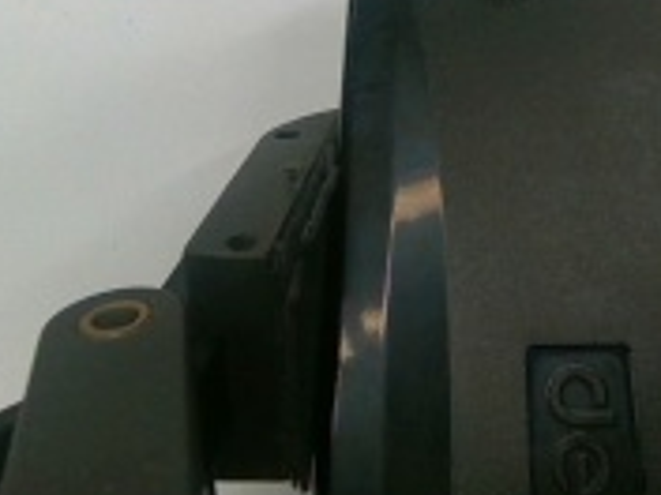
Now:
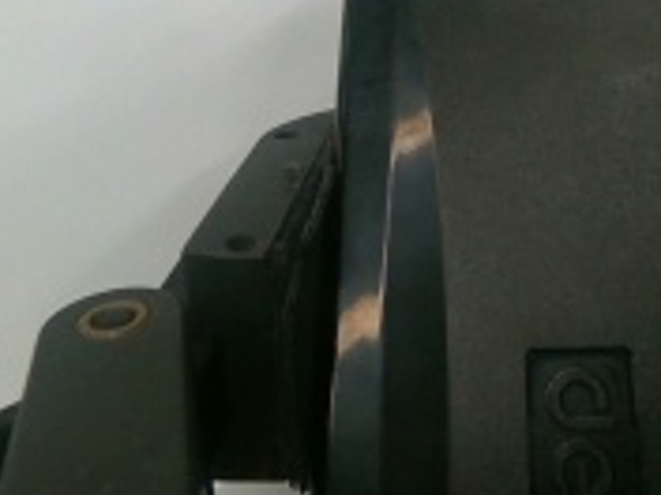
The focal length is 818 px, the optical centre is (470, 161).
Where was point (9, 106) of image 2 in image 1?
out of view
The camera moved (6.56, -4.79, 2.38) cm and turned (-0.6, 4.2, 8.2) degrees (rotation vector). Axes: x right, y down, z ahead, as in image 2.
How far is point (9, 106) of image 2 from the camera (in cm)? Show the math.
Same point in image 1: out of view, so can't triangulate
Depth by eye ≈ 12.6 cm
